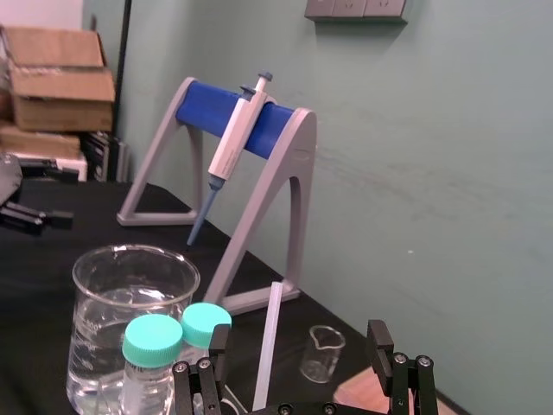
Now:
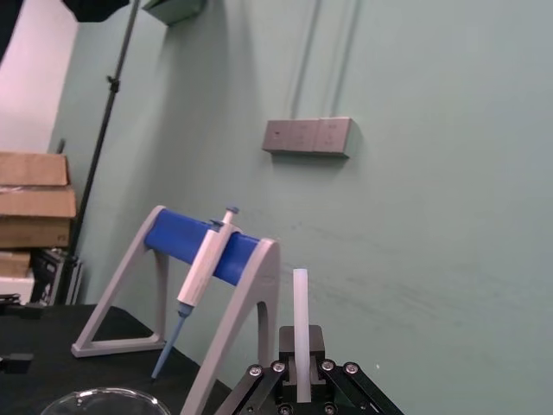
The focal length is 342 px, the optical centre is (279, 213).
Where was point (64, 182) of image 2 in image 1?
[100, 64]
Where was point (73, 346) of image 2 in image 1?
[118, 215]
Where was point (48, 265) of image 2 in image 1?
[97, 149]
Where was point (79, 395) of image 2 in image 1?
[113, 249]
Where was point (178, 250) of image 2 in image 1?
[209, 123]
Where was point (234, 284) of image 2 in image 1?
[266, 157]
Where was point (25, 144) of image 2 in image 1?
[57, 22]
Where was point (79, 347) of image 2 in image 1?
[124, 217]
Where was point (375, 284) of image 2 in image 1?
[419, 172]
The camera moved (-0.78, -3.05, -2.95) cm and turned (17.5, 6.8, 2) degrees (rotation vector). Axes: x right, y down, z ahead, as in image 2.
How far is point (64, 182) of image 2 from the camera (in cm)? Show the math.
In image 1: (100, 64)
Lens distortion: small
Corrected for the turn = (100, 64) rotated by (-17.5, -6.8, -2) degrees = (58, 178)
Shift in x = 58 - 64 = -6 px, too small to triangulate
Depth ≈ 169.2 cm
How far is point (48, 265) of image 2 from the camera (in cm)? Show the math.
In image 1: (97, 149)
Lens distortion: small
Corrected for the turn = (97, 149) rotated by (-17.5, -6.8, -2) degrees = (42, 261)
Shift in x = 42 - 48 = -6 px, too small to triangulate
Depth ≈ 160.0 cm
